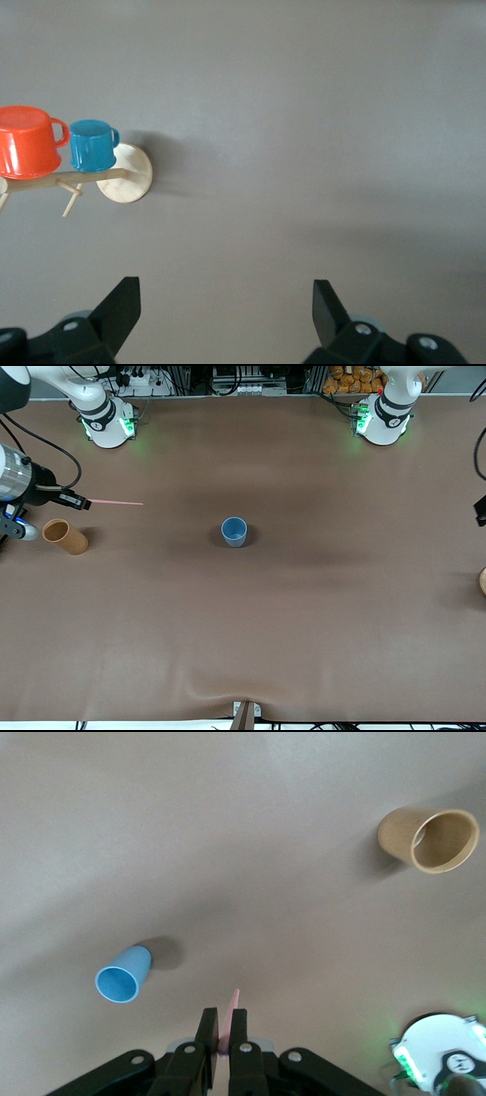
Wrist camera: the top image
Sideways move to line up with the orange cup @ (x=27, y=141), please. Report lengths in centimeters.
24.8 cm left, roughly.
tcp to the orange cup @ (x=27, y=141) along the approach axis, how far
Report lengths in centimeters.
About 19.0 cm along the axis.
